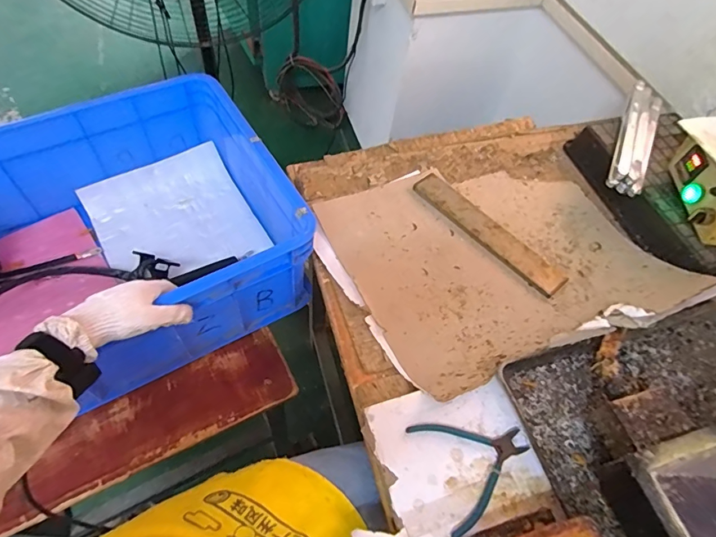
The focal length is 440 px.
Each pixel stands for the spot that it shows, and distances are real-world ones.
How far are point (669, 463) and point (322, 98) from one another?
1981mm

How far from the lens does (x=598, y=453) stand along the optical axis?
1.858 feet

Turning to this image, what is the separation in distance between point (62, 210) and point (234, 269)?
0.49 m

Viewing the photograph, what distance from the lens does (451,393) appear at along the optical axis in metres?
0.58

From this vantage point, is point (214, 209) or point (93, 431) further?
point (214, 209)

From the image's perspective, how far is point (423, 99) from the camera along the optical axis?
4.888 feet

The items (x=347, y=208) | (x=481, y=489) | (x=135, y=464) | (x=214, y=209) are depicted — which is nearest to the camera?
(x=481, y=489)

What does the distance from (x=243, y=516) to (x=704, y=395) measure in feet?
2.11

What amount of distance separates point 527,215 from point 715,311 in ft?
1.04

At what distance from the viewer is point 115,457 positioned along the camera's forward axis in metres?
0.61

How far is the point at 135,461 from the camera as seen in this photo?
0.61 meters

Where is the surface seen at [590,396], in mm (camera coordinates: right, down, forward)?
(318, 176, 610)

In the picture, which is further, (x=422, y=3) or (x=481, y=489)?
(x=422, y=3)

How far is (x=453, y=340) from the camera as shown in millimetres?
667

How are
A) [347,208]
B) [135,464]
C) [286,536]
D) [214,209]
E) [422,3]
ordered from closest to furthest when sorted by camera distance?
1. [286,536]
2. [135,464]
3. [347,208]
4. [214,209]
5. [422,3]

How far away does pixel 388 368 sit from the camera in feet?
2.08

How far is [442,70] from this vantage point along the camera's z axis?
55.43 inches

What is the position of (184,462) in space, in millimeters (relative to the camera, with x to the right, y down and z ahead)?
(-357, 400, 883)

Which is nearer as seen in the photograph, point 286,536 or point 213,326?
point 286,536

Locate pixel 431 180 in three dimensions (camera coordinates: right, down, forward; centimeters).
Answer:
(13.6, -16.4, 83.7)

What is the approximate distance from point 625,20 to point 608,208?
21.43 inches

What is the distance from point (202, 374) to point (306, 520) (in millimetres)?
299

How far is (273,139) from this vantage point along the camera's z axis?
7.207 feet
